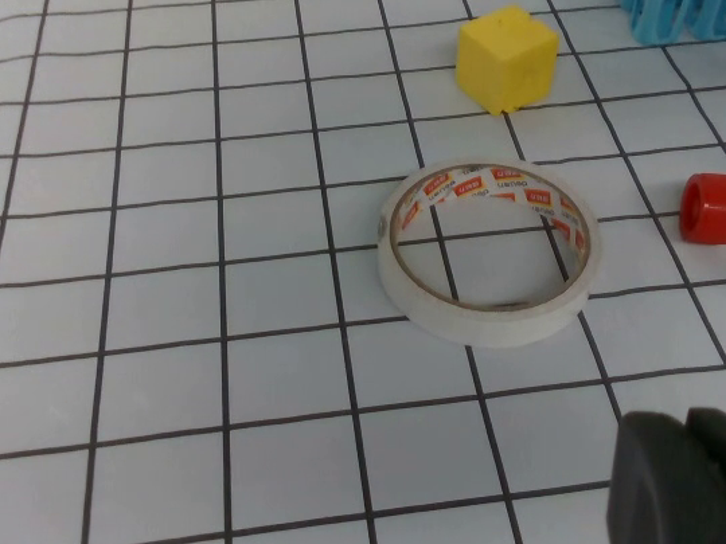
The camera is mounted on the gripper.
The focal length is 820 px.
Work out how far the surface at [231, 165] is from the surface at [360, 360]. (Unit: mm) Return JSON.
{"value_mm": 136}
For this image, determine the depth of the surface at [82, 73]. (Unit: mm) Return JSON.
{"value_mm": 467}
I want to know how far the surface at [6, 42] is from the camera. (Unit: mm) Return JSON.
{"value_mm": 488}
